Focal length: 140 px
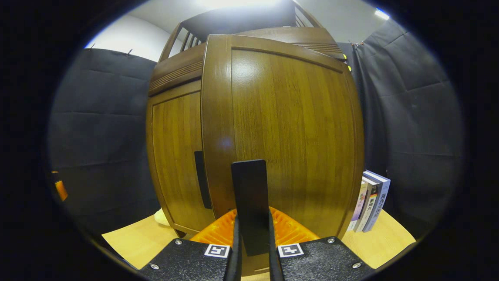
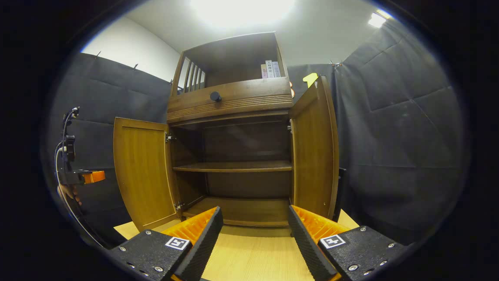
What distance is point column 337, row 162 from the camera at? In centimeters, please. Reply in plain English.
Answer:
It's 17.8 cm away.
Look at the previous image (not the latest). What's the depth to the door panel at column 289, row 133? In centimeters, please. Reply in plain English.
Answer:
About 16.9 cm.
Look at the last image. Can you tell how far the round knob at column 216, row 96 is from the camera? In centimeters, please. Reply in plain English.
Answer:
About 49.7 cm from the camera.
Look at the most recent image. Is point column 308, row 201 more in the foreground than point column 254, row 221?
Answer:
yes
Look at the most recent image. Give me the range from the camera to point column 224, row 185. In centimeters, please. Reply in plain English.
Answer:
Roughly 85.8 cm from the viewpoint.
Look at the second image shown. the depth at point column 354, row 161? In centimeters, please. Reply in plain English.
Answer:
The depth is 72.6 cm.
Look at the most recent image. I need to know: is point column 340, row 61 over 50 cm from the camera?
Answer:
yes
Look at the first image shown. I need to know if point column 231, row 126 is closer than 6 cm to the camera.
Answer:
no
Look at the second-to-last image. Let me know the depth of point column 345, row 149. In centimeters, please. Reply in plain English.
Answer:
It's roughly 19.4 cm from the lens.
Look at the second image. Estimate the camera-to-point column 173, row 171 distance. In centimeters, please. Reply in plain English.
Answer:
It's about 58.2 cm away.
